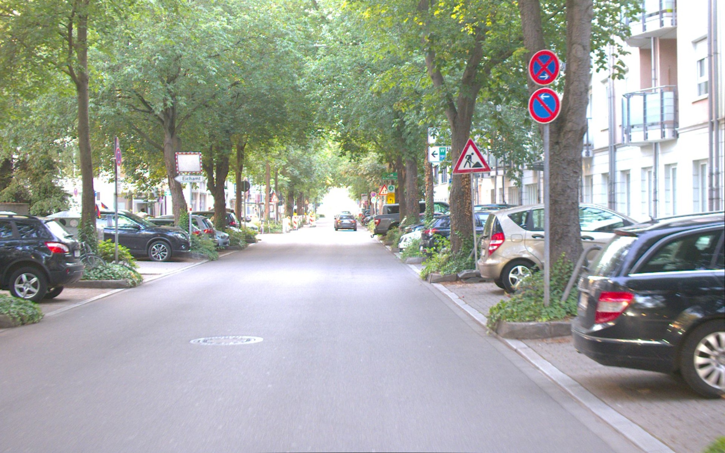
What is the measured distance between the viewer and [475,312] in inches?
737

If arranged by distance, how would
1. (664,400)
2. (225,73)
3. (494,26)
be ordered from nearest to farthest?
(664,400) < (494,26) < (225,73)

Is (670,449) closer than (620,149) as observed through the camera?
Yes

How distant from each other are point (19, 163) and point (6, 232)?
36.6 m

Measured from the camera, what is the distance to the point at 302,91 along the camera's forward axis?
167 ft

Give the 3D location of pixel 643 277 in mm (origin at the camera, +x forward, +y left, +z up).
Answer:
(10184, -2229, -437)

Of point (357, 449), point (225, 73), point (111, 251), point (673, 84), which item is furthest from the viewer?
point (225, 73)

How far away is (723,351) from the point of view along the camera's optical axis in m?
10.0

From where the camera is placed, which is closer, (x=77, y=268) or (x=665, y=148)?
(x=77, y=268)

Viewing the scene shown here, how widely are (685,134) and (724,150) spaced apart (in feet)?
13.0

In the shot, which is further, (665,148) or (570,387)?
(665,148)

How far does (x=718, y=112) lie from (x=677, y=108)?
8.98 feet

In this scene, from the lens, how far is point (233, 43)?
4135 centimetres

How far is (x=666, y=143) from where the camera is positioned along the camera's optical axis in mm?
35255

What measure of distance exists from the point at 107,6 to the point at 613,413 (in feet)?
74.0

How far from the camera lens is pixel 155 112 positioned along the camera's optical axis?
149 feet

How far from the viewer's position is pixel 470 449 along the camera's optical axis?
7.94m

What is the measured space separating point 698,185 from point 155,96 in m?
19.6

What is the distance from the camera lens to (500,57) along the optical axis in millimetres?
27522

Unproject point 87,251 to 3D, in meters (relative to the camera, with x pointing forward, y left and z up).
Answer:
(23.74, 5.01, -0.54)

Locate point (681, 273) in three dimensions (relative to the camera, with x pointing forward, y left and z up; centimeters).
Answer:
(1006, -250, -40)

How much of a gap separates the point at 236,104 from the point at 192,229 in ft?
40.5

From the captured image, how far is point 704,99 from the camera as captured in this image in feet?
104
